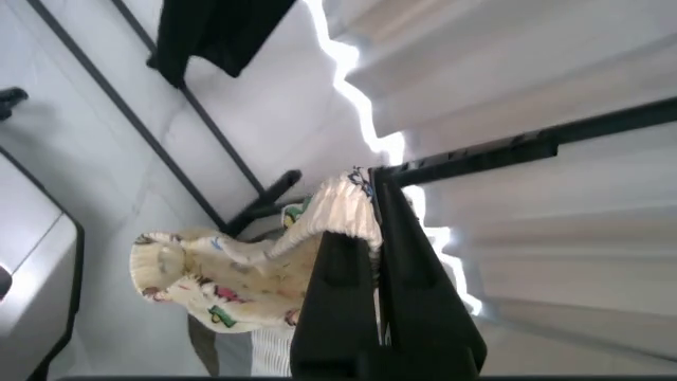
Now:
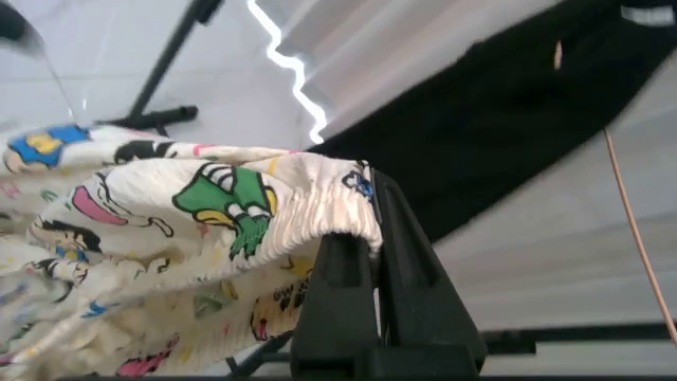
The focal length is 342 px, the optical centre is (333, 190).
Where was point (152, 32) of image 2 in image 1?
out of view
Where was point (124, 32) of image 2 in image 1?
out of view
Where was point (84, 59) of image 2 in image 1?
out of view
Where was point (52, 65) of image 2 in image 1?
out of view
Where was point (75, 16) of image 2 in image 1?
out of view
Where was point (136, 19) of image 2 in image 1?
out of view
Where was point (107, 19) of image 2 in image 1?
out of view
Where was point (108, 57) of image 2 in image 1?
out of view
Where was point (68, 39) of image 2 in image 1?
out of view
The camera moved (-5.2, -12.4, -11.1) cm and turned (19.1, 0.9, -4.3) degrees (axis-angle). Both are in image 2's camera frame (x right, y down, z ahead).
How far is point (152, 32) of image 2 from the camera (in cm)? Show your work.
Same point in image 1: out of view, so can't triangulate
Depth: about 100.3 cm
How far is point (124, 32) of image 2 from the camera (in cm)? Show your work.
Same point in image 1: out of view, so can't triangulate
Depth: about 95.1 cm
